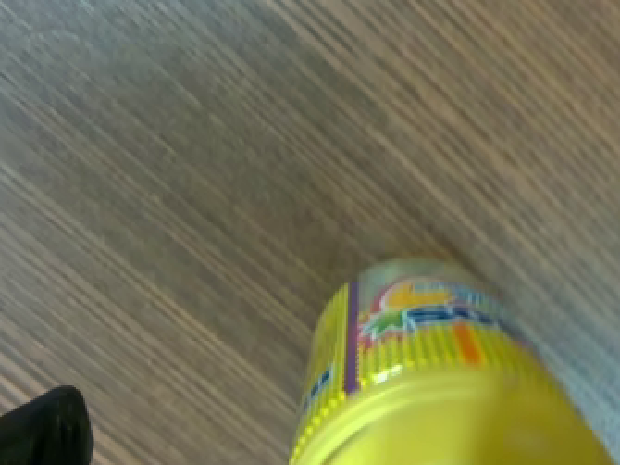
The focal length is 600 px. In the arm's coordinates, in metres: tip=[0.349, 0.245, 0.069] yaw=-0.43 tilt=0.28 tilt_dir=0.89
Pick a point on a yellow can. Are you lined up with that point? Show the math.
Yellow can: pixel (448, 443)
Spot straight below the gripper: (378, 418)
Gap right in the image ≈ 0.009 m
Gap up in the image ≈ 0.001 m
Image right, in the arm's axes = (cos(yaw), sin(yaw)) = (cos(-0.43), sin(-0.43)) = (0.909, -0.417)
Image up, in the arm's axes = (-sin(yaw), cos(yaw)) = (0.417, 0.909)
Move = gap right * image right + gap up * image up = 0.009 * (0.909, -0.417) + 0.001 * (0.417, 0.909) = (0.009, -0.003) m
Goal = tip + move = (0.349, 0.245) + (0.009, -0.003) = (0.358, 0.242) m
Length of the move = sqrt(0.009^2 + (-0.003)^2) = 0.009 m
Lined up (within 0.02 m)? 0.009 < 0.02, so yes
